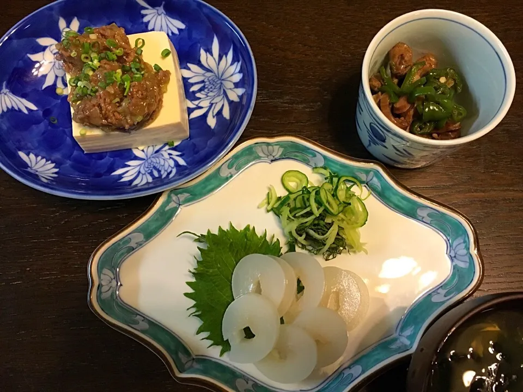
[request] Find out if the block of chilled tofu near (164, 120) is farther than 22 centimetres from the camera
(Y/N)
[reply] Y.
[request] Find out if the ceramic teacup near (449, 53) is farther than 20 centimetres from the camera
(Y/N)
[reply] Y.
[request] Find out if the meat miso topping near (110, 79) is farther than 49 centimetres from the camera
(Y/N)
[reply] N.
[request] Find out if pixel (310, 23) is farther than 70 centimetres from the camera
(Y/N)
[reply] N.
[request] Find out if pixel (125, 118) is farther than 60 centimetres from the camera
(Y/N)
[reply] N.
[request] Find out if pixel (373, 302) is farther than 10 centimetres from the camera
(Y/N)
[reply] Y.
